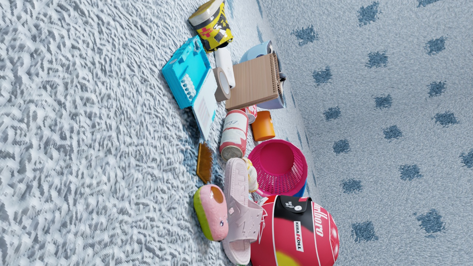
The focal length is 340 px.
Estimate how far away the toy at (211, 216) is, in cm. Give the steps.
Edges: (205, 185), (220, 241)
Physical size across the line of sight ≈ 11.2 cm
Apparent size = √((220 - 205)² + (241 - 185)²) = 58 px
Depth = focal length × physical size / apparent size = 340 × 11.2 / 58 = 65.7 cm
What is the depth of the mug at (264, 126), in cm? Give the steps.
Edges: (259, 111), (265, 140)
Physical size across the line of sight ≈ 11.1 cm
Apparent size = √((265 - 259)² + (140 - 111)²) = 30 px
Depth = focal length × physical size / apparent size = 340 × 11.1 / 30 = 125.8 cm
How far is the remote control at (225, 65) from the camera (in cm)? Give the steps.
Edges: (224, 47), (231, 88)
Physical size across the line of sight ≈ 12.8 cm
Apparent size = √((231 - 224)² + (88 - 47)²) = 42 px
Depth = focal length × physical size / apparent size = 340 × 12.8 / 42 = 103.6 cm
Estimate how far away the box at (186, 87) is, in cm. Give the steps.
Edges: (172, 56), (207, 138)
Physical size across the line of sight ≈ 20.4 cm
Apparent size = √((207 - 172)² + (138 - 56)²) = 89 px
Depth = focal length × physical size / apparent size = 340 × 20.4 / 89 = 77.9 cm
